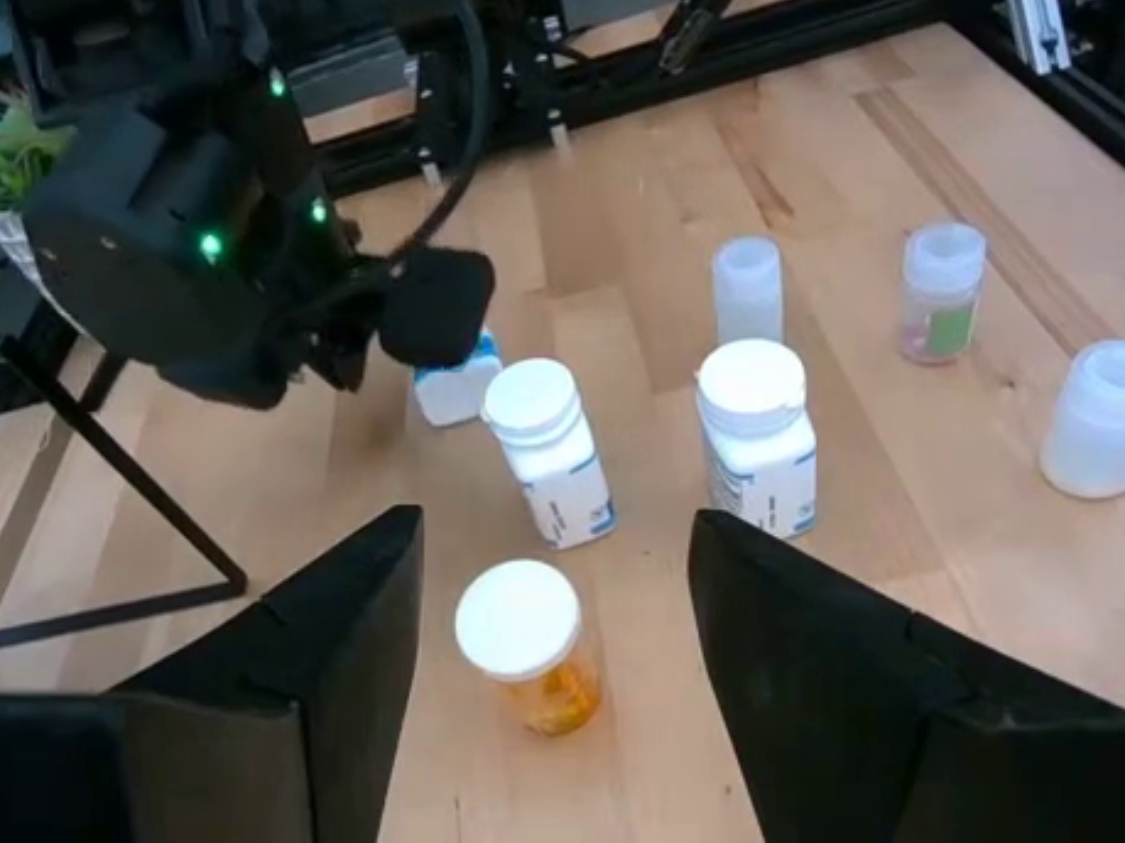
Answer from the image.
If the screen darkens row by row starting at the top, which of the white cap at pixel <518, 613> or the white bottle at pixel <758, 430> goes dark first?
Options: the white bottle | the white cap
the white bottle
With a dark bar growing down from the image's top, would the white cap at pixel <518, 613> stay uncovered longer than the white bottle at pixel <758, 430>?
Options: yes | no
yes
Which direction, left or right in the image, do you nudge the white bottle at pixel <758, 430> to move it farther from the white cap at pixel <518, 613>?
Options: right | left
right
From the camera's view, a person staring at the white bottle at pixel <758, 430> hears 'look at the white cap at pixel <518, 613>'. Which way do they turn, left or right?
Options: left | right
left
